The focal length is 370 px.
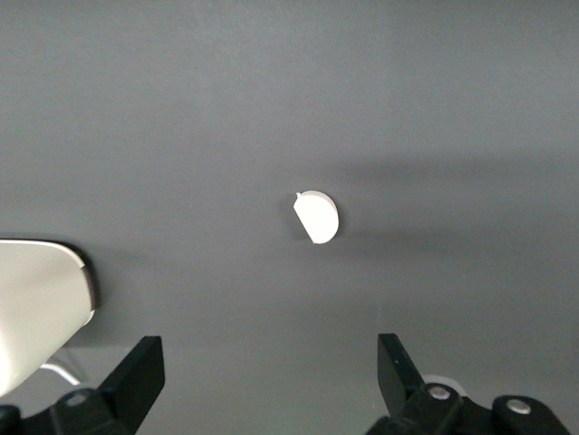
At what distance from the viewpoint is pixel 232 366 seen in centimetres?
55.1

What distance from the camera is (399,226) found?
0.461 m

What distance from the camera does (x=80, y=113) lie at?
0.447m

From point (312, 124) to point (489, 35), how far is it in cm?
20.9

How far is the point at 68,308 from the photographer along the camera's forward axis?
18.33 inches

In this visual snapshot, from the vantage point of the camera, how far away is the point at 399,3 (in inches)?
15.07

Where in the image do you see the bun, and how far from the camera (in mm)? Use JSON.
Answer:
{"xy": [316, 217], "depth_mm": 437}

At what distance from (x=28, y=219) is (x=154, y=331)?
0.230m

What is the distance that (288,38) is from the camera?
0.402m

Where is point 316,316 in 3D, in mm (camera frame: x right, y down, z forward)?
(38, 138, 511)

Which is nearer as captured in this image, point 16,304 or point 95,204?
point 16,304

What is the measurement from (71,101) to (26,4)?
10.6 cm

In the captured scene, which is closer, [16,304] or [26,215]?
[16,304]

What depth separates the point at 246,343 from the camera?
53.6 centimetres

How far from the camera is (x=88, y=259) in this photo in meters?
0.512

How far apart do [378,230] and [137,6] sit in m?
0.379

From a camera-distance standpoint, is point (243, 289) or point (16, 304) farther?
point (243, 289)

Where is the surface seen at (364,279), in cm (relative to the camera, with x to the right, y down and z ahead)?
(9.9, 8.3, 48.8)
